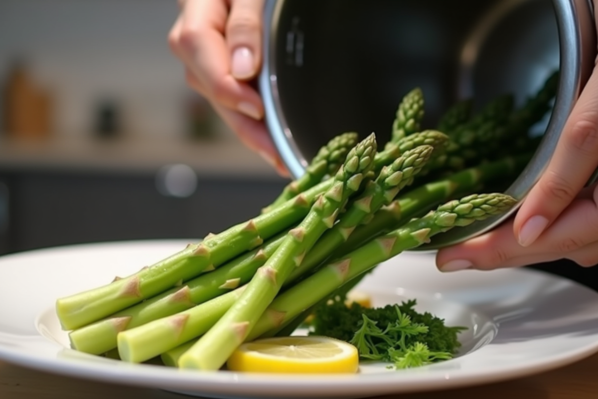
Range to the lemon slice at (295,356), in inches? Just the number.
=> 18.4
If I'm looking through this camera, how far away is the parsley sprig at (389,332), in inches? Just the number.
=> 20.0
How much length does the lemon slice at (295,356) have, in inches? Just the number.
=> 2.0
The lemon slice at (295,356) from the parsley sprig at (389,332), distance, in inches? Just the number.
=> 2.3
